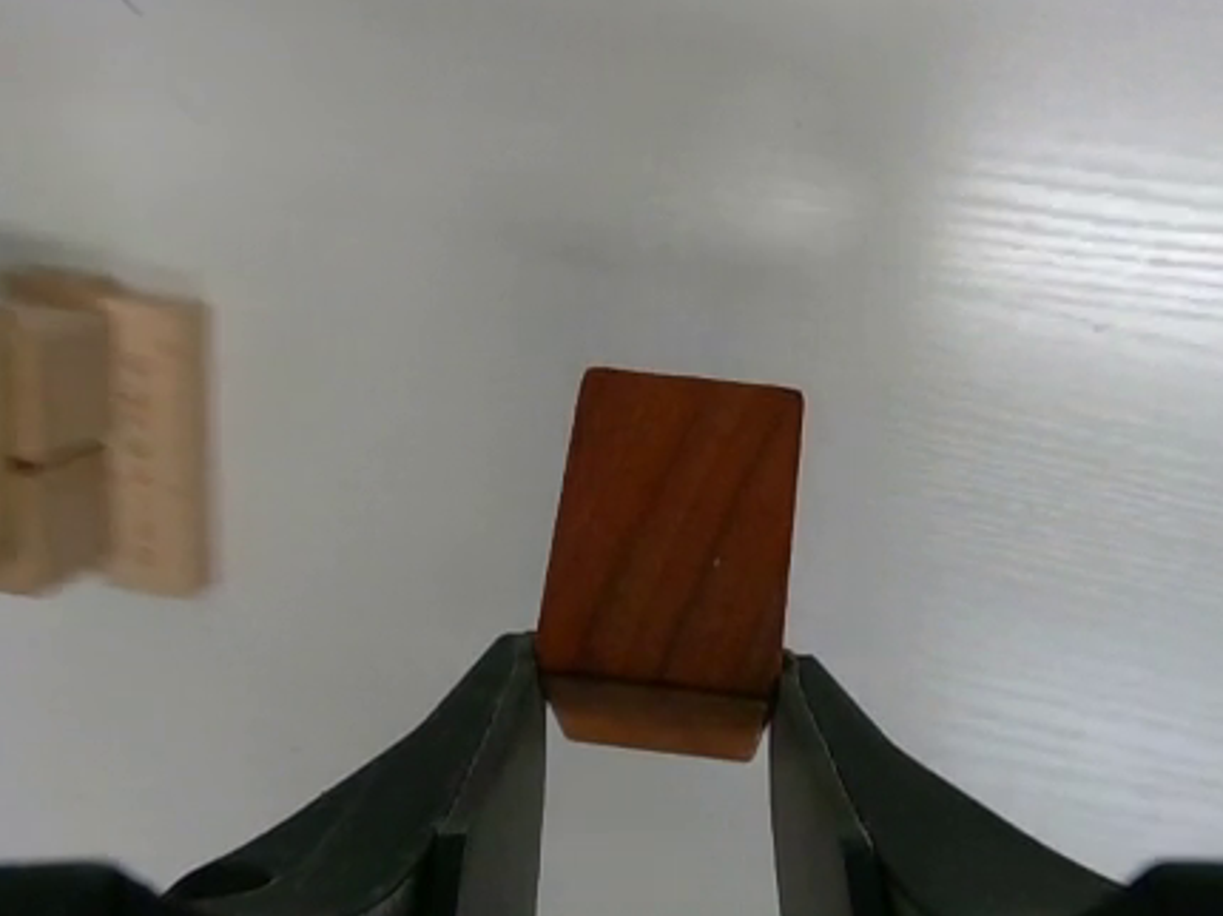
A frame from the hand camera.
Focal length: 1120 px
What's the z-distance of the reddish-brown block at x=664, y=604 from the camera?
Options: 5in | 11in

5in

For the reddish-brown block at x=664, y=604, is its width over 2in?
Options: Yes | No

No

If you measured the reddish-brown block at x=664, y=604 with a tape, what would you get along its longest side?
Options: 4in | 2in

2in

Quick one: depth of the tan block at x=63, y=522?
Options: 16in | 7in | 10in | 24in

10in

